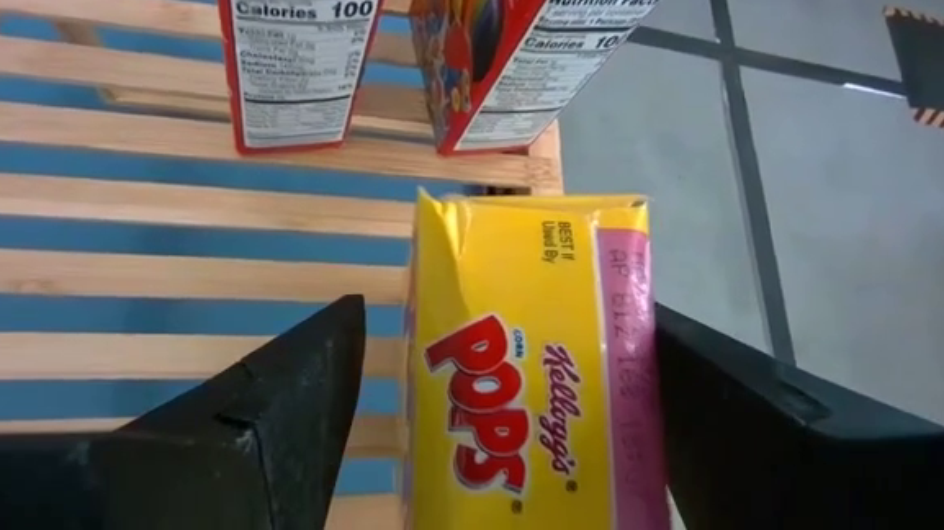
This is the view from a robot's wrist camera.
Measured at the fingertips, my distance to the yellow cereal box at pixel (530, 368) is 2.6 cm.
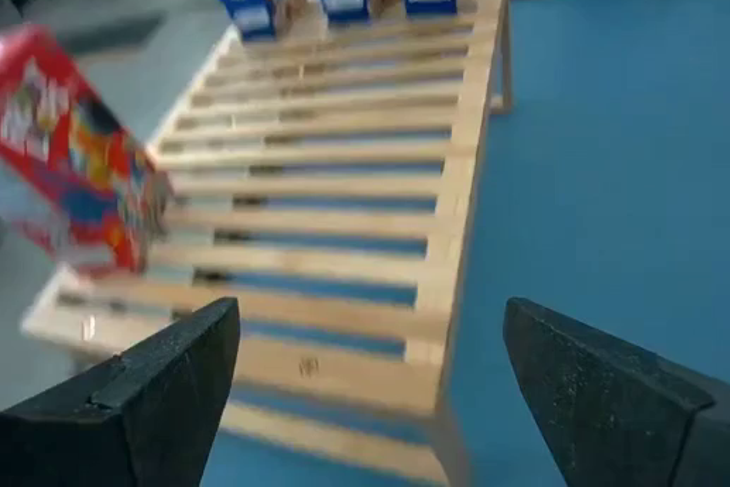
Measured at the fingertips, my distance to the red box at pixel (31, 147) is 19.2 cm.
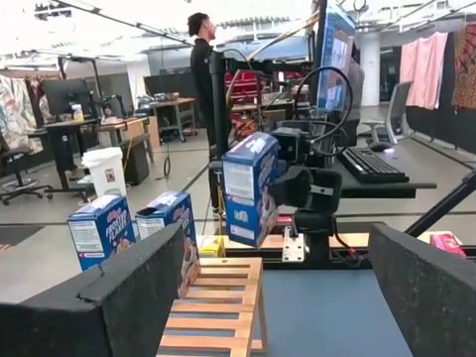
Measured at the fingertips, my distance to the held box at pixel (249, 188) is 28.3 cm.
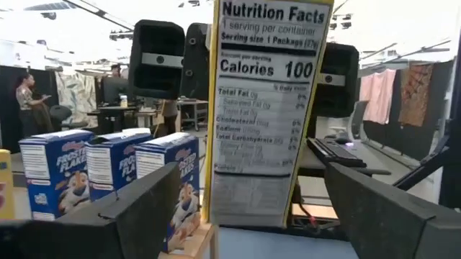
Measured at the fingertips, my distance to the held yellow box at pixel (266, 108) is 3.5 cm.
